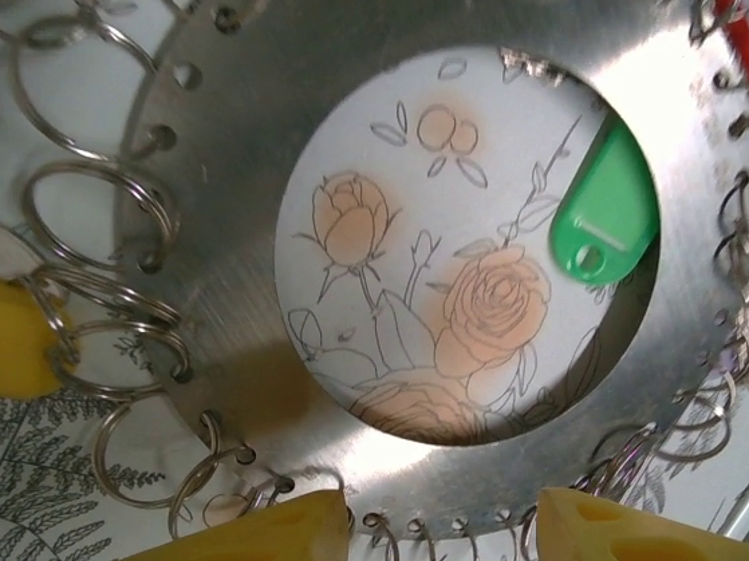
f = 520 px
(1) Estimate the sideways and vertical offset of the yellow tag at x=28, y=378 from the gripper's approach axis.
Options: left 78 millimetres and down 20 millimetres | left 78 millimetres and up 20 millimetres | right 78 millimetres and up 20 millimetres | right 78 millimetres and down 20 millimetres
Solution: left 78 millimetres and up 20 millimetres
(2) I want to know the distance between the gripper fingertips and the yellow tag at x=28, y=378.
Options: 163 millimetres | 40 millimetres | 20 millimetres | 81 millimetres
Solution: 81 millimetres
